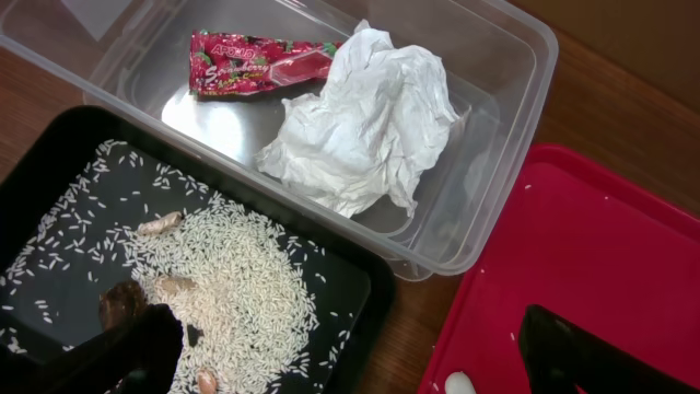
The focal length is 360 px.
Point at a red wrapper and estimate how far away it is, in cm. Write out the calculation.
Position in the image: (242, 65)
Edge pixels: (190, 62), (327, 74)
Size in the image = sqrt((327 - 190)^2 + (74 - 62)^2) = 138 px
True size ≈ 11.4 cm
Depth = focal length * true size / size in the image = 360 * 11.4 / 138 = 29.7 cm
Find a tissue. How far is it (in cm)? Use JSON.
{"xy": [353, 149], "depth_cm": 26.6}
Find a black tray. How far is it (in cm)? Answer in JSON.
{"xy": [356, 294], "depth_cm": 28.6}
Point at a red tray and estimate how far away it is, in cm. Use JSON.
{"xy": [592, 255], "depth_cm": 31.9}
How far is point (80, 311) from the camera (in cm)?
25.7
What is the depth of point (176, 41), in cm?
31.0
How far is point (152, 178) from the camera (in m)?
0.283
